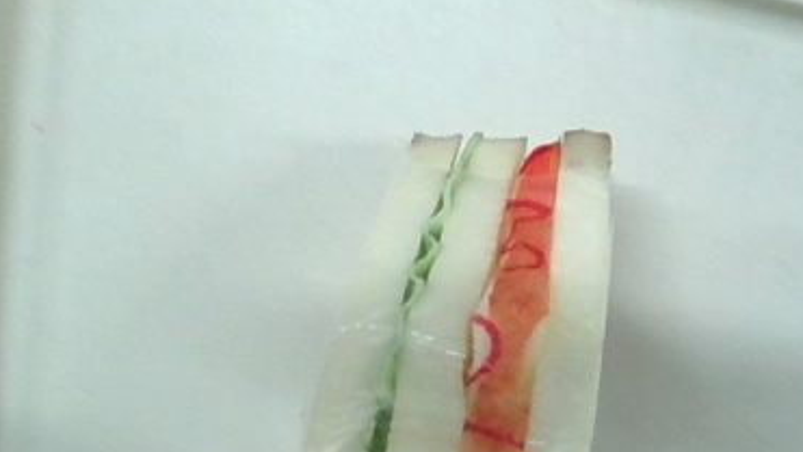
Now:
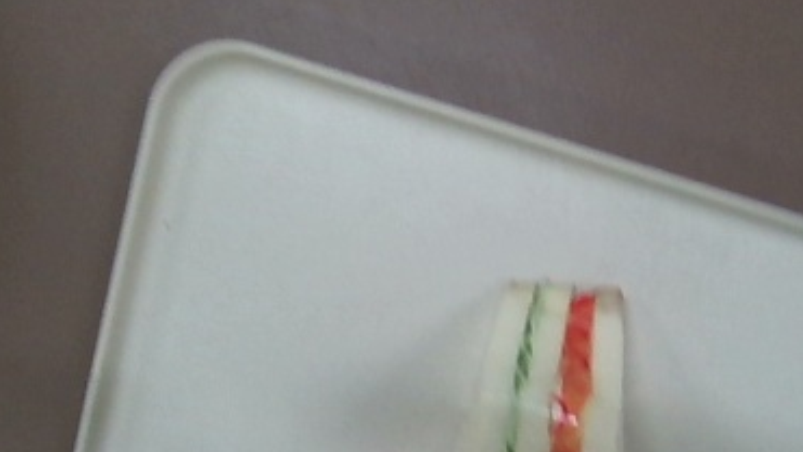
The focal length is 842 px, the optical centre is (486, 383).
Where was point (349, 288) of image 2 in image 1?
[309, 196]
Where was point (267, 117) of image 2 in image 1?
out of view
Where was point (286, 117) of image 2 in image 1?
out of view
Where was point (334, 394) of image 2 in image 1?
[302, 351]
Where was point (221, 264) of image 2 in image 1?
[121, 177]
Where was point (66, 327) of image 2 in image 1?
out of view
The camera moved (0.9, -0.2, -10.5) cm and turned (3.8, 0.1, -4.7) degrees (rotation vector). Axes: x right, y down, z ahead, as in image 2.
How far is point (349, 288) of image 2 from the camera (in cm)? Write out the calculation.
In image 1: (309, 196)
Lens distortion: small
With the camera's turn undone = (309, 196) rotated by (-3.8, -0.1, 4.7) degrees = (323, 240)
Disparity in y = 240 - 288 = -48 px
Pixels from centre = 240 - 383 = -143 px
Depth = (focal length * move down - pixels from centre * move ahead) / disparity = (842 * (-0.2) - (-143) * (-10.5)) / (-48) = (-168.4 - 1501.5) / (-48) = -1669.9 / (-48) = 34.8 cm
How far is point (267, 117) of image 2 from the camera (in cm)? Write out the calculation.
In image 1: out of view, so can't triangulate
Depth by eye ≈ 33.3 cm
